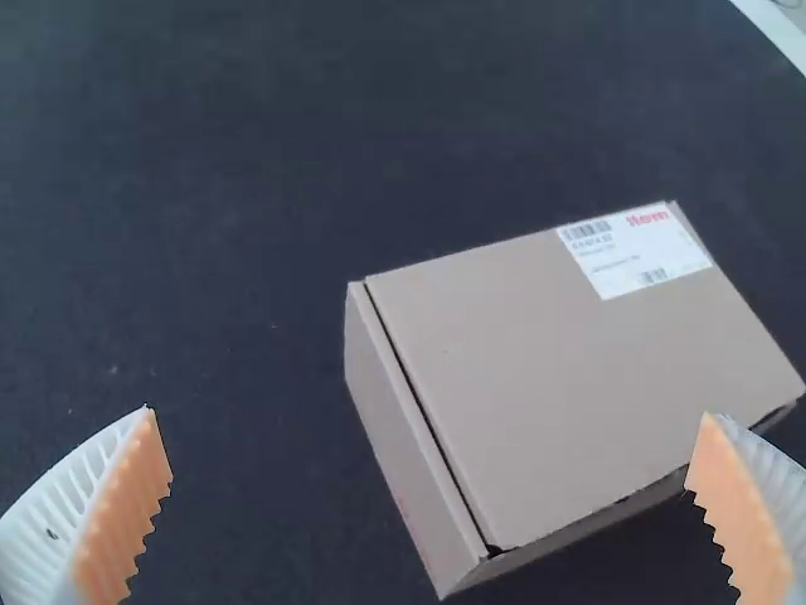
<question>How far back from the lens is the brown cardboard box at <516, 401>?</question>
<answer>10.3 inches</answer>
